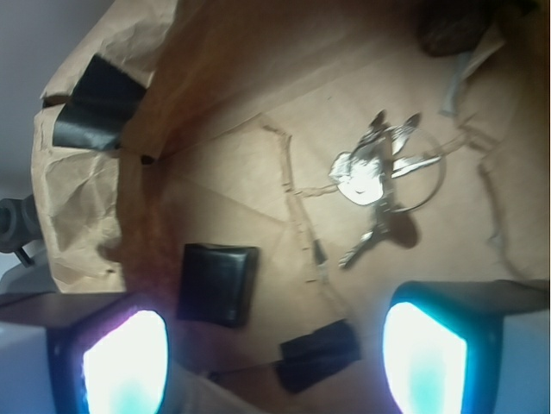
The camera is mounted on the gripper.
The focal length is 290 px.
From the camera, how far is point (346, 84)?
18.1 cm.
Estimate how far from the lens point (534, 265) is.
15.0 cm.
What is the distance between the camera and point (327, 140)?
18.2 cm.
